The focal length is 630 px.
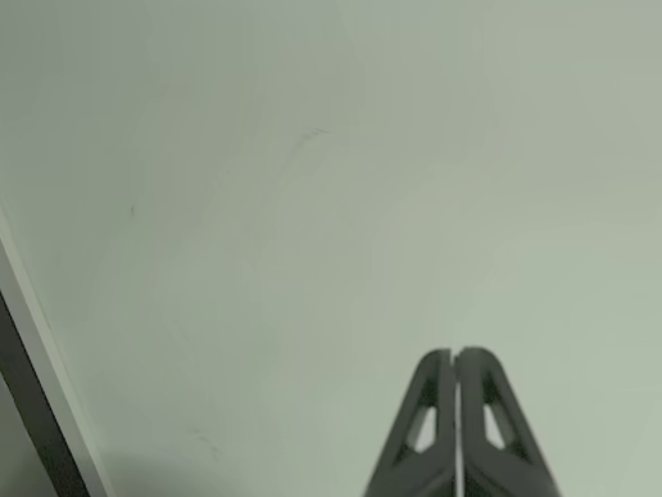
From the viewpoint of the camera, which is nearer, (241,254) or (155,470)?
(241,254)

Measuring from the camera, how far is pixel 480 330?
2.036 feet

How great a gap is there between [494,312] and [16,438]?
22.39 inches

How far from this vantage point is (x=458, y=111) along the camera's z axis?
0.54 metres

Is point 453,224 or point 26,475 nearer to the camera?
point 453,224

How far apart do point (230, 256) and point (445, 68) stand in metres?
0.27

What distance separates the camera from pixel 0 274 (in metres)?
0.68

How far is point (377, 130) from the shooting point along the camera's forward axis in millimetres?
556

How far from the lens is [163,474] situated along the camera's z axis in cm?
78.9

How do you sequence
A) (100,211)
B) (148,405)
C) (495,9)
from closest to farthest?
1. (495,9)
2. (100,211)
3. (148,405)

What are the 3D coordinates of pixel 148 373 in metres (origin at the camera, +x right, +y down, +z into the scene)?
(-0.197, 0.138, 0.721)

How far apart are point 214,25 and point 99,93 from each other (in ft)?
0.40

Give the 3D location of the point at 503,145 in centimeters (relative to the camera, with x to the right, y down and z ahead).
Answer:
(15.0, -9.0, 53.9)

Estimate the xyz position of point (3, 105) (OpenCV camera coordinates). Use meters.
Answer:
(-0.281, -0.122, 0.614)

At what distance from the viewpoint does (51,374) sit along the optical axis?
730 mm

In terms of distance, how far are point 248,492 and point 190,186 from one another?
394mm

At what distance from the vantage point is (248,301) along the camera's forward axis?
25.78 inches

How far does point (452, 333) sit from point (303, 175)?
0.21 m

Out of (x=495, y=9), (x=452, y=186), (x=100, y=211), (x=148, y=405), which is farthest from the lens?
(x=148, y=405)

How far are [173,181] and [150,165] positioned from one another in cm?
2.4

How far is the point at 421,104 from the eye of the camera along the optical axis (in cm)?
54.0

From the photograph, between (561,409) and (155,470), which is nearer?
(561,409)

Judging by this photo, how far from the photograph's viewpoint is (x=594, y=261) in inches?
22.33
